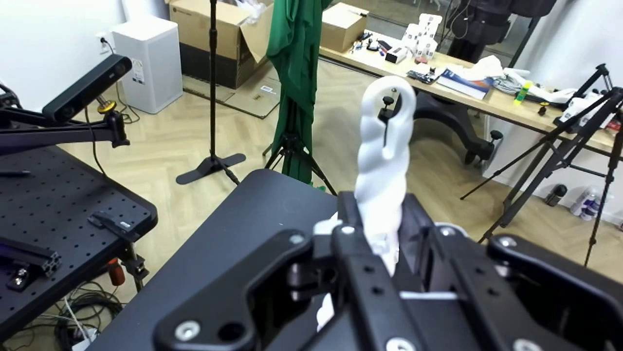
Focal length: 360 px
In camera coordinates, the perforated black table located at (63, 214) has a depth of 26 in.
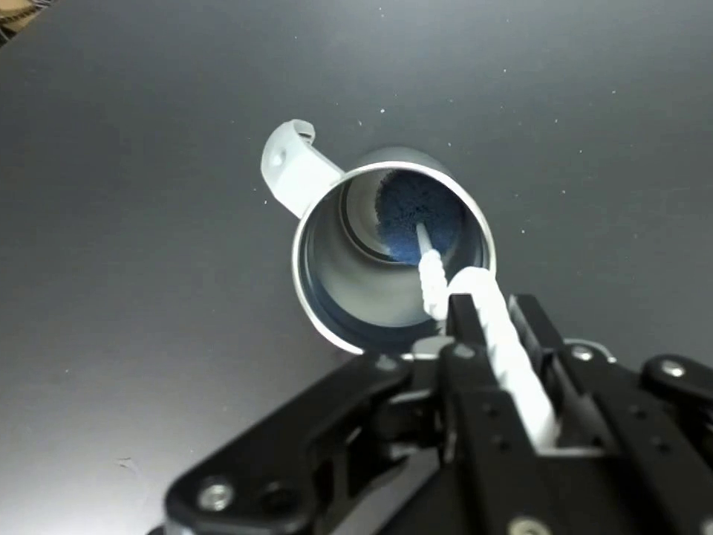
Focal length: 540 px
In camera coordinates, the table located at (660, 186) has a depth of 17 in.
